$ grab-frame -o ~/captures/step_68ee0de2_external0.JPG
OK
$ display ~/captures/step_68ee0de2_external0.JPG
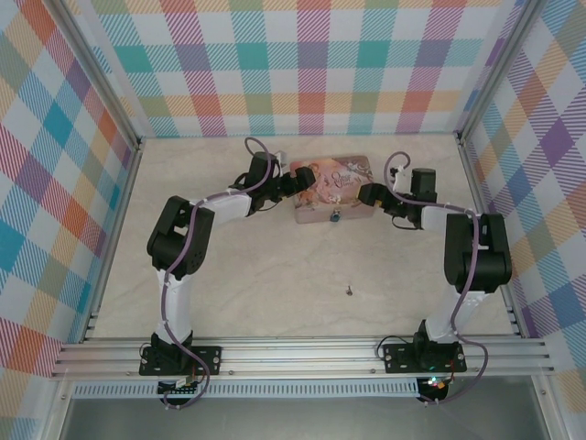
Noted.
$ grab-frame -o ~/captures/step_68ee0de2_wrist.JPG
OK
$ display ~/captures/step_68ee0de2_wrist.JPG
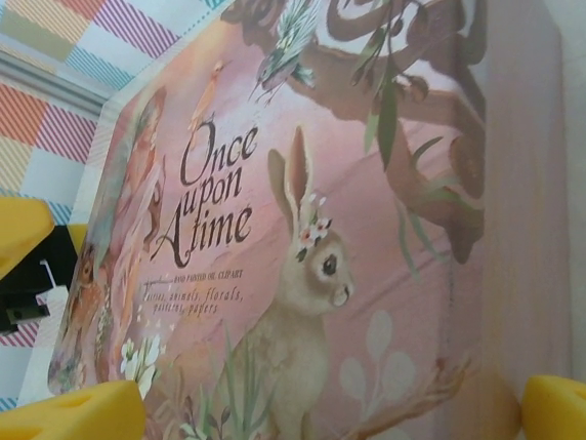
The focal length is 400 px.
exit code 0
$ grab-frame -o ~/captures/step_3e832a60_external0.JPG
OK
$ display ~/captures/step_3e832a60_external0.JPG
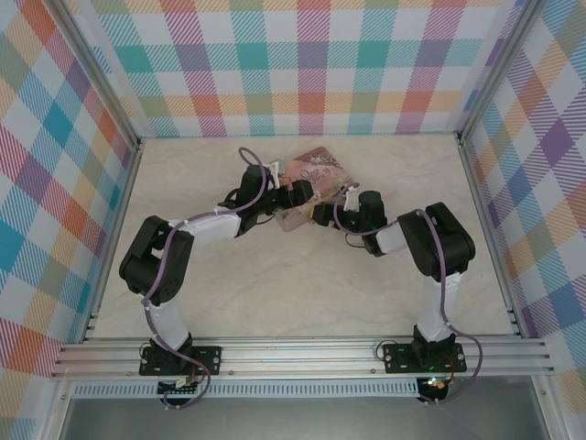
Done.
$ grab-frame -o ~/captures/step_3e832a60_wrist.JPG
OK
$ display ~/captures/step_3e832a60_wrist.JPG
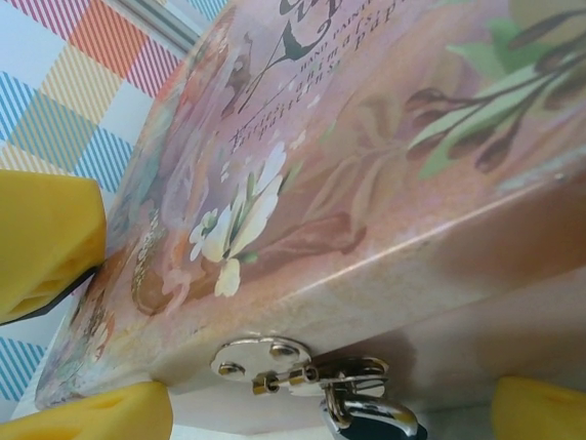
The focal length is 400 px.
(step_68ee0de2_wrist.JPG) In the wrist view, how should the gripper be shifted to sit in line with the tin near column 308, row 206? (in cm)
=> Left 0.5 cm and up 3.5 cm
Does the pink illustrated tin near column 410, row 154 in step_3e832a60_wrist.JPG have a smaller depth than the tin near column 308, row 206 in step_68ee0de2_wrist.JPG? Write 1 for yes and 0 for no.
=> 1
